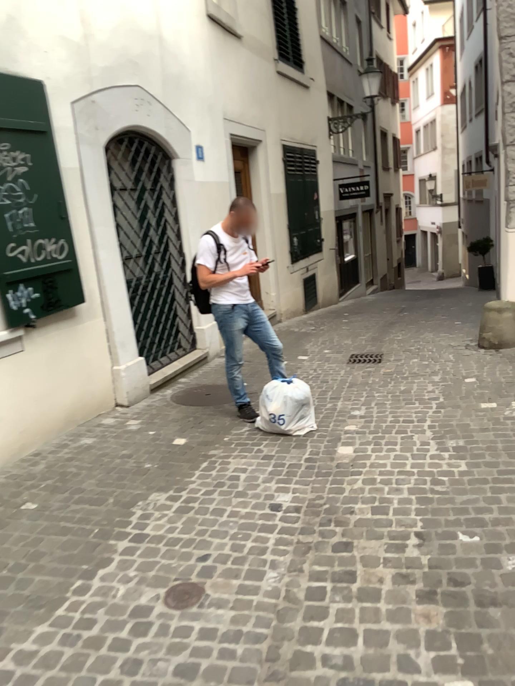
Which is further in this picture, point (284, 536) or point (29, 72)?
point (29, 72)

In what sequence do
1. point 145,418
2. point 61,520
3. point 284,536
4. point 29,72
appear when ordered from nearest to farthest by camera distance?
point 284,536, point 61,520, point 29,72, point 145,418

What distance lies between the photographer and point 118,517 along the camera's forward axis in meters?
3.09

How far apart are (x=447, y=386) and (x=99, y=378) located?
2958 millimetres

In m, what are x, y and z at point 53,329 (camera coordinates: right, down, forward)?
(-1.55, -0.09, 4.32)

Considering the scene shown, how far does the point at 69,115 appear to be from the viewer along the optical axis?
4438 mm

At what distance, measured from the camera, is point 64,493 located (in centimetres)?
343

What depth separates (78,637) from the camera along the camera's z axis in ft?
7.18

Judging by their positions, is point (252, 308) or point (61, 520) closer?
point (61, 520)

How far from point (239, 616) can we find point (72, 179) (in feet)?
11.6

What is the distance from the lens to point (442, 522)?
269cm

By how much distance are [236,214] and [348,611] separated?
2.92 m

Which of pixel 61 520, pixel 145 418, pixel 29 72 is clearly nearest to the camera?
pixel 61 520

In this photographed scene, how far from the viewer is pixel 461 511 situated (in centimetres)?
277

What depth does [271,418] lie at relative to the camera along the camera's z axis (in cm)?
413

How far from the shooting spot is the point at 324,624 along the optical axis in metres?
2.14

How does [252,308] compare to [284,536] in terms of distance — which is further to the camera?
[252,308]

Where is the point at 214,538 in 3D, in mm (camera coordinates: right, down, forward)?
(-216, 972, 2795)

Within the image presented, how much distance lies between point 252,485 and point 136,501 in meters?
0.67

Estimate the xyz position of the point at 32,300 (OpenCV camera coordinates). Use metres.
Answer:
(-1.59, -0.29, 4.00)

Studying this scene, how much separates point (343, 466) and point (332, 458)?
0.15 m

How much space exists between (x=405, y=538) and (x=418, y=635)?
0.62 m

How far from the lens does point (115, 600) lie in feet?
7.83
